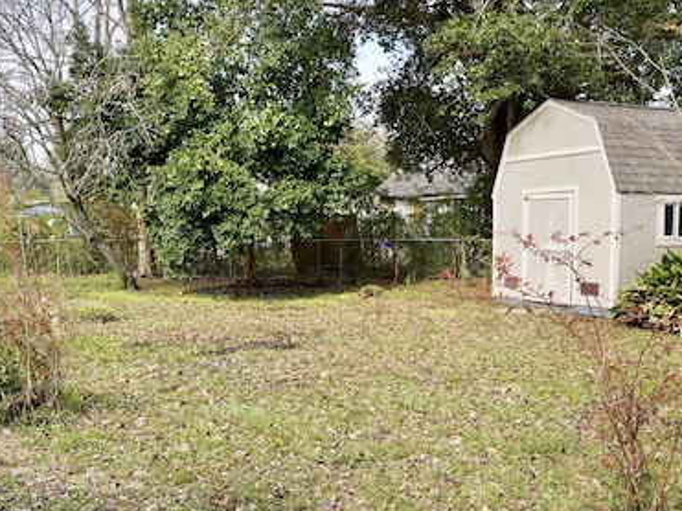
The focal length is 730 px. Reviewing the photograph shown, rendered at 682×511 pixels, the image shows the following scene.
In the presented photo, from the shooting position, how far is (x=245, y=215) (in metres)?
16.1

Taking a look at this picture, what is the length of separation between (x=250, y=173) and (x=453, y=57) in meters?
4.88

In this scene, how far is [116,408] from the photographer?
6880mm

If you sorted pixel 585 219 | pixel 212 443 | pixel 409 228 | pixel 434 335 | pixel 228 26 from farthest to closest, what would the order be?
pixel 409 228 > pixel 228 26 > pixel 585 219 > pixel 434 335 > pixel 212 443

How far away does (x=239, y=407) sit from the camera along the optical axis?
23.1 ft

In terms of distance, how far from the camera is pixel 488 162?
19.1 m

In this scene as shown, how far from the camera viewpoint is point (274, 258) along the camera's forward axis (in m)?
20.8

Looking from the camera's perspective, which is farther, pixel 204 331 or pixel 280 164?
pixel 280 164

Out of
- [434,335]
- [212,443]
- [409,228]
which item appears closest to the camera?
[212,443]

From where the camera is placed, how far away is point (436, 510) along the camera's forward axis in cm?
468

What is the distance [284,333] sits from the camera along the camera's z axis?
11681 millimetres

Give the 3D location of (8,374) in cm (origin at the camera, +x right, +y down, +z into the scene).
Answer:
(-301, 107, 629)

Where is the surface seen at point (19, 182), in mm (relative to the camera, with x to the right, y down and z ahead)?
(-7747, -1764, 17012)

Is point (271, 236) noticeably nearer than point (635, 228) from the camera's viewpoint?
No

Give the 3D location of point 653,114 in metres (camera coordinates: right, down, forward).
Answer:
(5.72, -2.57, 14.54)

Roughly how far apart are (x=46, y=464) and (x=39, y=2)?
48.4ft

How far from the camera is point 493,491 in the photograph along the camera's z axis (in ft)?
16.3

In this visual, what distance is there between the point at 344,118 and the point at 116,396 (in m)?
10.8

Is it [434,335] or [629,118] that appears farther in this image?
[629,118]

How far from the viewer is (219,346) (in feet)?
34.3

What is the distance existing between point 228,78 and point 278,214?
3.42 m

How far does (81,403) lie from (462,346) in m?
5.51

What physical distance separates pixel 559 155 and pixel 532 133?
98 cm
